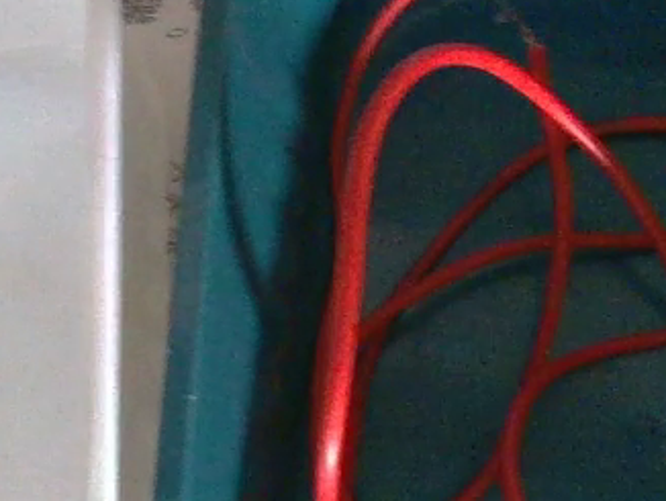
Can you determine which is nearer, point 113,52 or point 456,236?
point 113,52

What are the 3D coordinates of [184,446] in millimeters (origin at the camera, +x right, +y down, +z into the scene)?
(-22, 29, 116)

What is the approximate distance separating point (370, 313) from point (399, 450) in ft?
0.102

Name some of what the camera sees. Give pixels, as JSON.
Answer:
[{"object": "red cables", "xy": [554, 309]}]

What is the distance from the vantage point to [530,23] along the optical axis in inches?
7.62

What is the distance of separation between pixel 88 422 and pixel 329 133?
3.50 inches

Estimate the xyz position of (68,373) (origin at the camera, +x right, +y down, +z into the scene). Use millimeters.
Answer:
(-65, 30, 189)

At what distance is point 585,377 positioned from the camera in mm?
172

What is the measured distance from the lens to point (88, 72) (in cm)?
14.0

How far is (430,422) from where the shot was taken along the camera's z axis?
173 mm

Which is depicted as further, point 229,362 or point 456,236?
point 456,236

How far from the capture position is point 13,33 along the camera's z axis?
8.38 inches

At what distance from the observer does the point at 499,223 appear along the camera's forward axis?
0.183 metres

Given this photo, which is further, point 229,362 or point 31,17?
point 31,17

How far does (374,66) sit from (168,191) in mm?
58

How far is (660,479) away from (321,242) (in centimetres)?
8.7

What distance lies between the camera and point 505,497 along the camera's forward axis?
166mm

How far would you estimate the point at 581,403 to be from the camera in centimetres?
17.0
